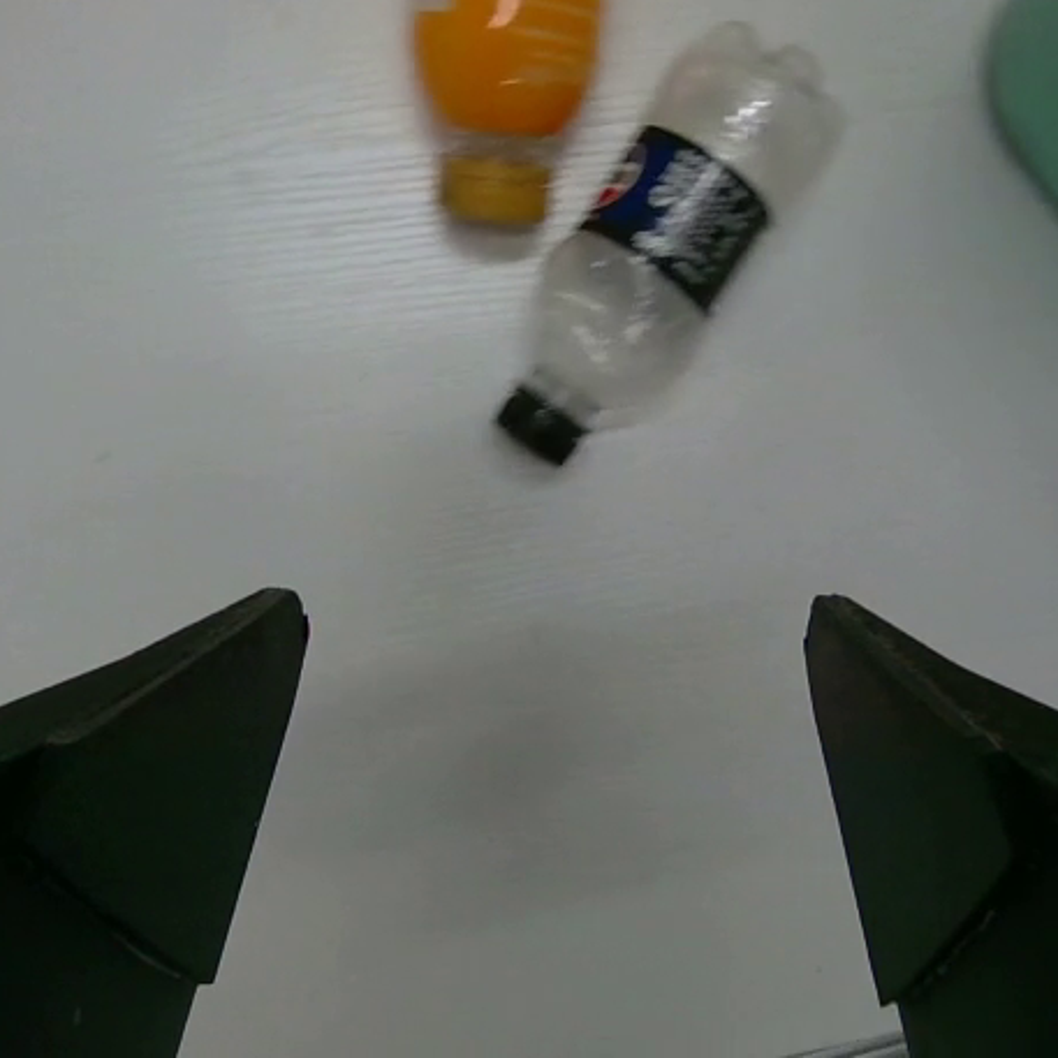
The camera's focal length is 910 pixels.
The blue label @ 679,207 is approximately 4.9 centimetres in width.
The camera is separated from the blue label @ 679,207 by 28.4 centimetres.
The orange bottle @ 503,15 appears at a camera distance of 26.7 centimetres.
